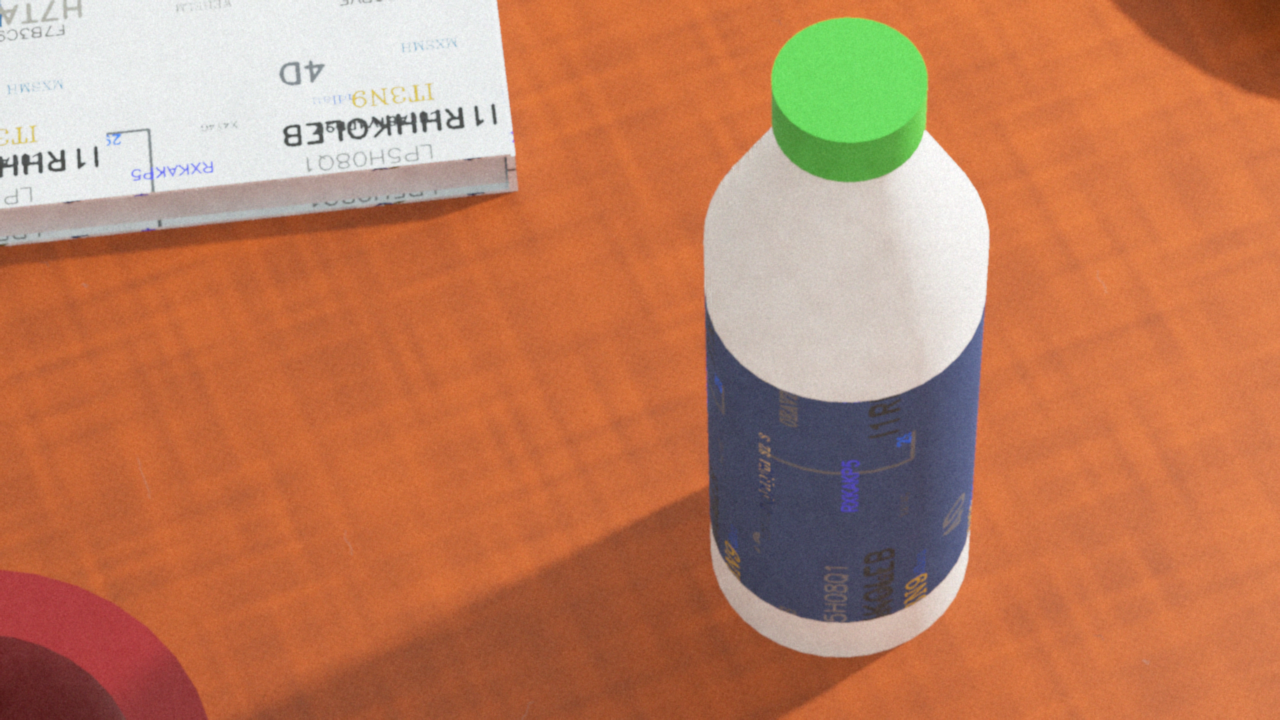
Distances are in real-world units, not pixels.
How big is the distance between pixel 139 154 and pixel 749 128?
0.144 meters

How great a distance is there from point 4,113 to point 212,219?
0.055 m

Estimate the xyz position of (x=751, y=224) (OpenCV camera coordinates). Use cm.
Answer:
(2.2, -2.7, 90.1)

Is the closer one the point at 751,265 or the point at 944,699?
the point at 751,265

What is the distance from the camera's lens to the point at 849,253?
2.923ft

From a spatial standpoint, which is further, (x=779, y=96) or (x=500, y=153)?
(x=500, y=153)

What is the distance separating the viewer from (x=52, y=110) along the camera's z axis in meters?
1.073

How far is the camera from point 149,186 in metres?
1.060

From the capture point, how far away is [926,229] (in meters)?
0.895

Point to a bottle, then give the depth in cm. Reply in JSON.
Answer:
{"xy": [843, 352], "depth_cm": 90.3}

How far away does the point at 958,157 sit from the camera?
1077mm

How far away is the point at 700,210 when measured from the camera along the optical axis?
3.512 feet

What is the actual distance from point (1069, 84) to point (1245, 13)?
0.157 feet

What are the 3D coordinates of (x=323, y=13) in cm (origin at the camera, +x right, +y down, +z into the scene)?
(-7.5, -8.2, 108.7)

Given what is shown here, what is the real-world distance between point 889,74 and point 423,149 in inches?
8.35

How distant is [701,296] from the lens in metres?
1.057

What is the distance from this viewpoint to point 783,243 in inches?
35.24

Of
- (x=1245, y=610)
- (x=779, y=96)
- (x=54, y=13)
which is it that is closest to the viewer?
(x=779, y=96)
